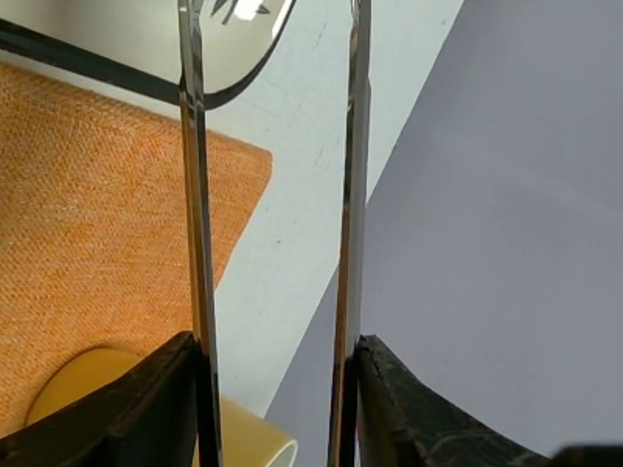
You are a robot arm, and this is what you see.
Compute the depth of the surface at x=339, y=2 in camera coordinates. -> 354 mm from the camera.
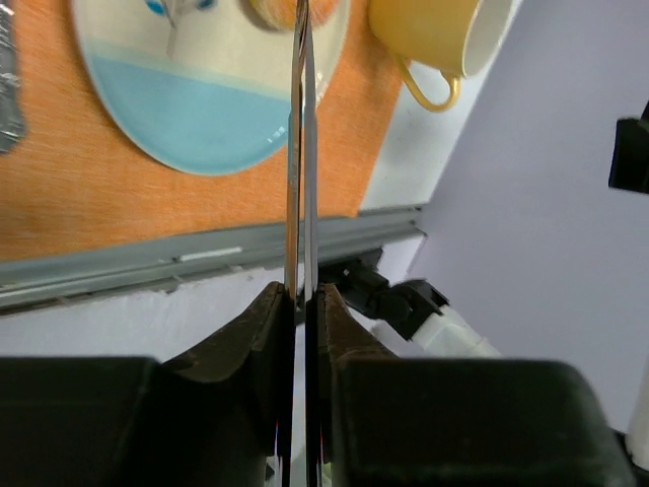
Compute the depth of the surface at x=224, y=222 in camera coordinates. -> 343 mm from the camera.
